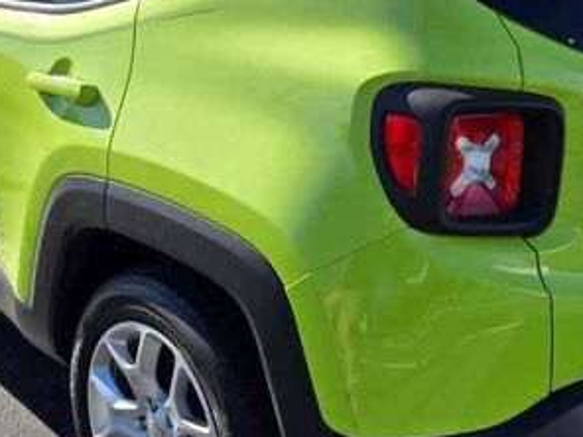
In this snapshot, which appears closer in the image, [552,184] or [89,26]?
[552,184]

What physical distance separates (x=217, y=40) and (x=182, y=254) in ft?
1.51

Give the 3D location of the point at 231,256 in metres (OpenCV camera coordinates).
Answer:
(-0.12, 0.08, 1.80)

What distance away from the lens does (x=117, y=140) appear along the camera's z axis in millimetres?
2070

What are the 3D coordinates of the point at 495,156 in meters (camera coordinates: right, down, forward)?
(0.37, -0.11, 1.62)

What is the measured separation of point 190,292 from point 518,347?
2.49 ft

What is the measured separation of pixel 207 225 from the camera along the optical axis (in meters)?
1.85

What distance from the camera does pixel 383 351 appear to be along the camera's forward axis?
5.39 feet

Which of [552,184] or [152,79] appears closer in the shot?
[552,184]

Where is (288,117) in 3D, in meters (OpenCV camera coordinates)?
(-0.01, -0.19, 1.71)

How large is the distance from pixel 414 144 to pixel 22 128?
1262 millimetres

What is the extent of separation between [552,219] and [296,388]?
584mm

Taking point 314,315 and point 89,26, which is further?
point 89,26

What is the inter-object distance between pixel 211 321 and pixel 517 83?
0.83 meters

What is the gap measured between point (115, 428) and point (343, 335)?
3.05 feet

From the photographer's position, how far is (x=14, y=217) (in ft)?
8.33

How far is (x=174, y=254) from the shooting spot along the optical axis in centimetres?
195

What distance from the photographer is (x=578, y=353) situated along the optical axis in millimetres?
1728

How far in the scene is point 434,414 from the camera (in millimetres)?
1668

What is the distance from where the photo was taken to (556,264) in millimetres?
1683

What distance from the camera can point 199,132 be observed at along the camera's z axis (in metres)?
1.87
